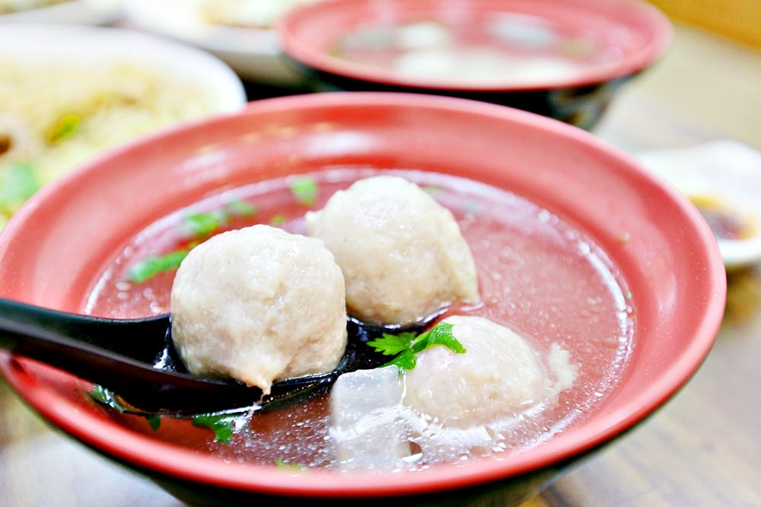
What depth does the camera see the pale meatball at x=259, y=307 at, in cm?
That's 21.7 centimeters.

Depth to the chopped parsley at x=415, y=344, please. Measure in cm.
Close to 23.2 centimeters.

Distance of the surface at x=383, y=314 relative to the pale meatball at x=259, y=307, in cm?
Straight line: 4.0 centimeters.

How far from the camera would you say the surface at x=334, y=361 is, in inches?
Somewhere near 9.1 inches.

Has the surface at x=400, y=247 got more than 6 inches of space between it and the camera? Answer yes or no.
yes

